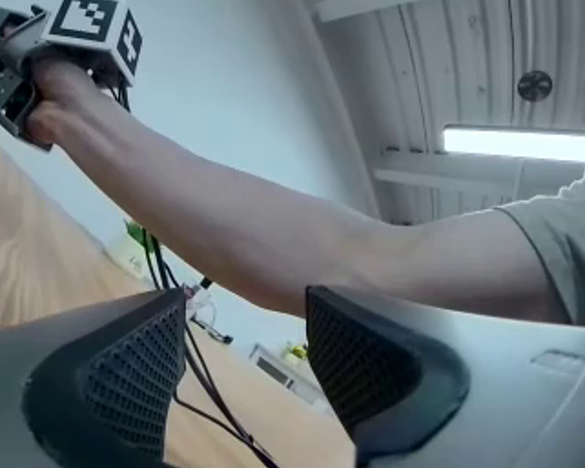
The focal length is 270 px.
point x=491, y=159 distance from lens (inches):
88.4
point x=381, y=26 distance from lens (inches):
66.7
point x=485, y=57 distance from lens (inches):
60.8
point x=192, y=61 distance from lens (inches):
45.7
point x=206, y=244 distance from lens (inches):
7.0
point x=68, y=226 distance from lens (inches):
18.4
